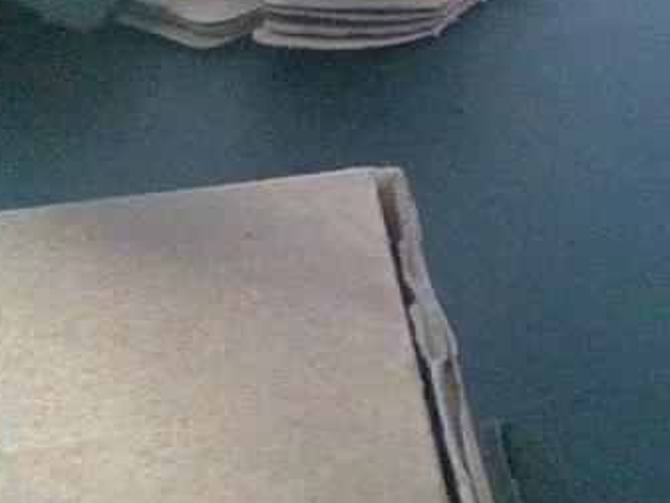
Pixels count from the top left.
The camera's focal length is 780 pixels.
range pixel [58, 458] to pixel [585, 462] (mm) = 123
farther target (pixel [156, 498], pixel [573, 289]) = pixel [573, 289]
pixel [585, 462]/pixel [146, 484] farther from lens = pixel [585, 462]
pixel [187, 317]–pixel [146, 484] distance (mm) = 18
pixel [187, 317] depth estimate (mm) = 79
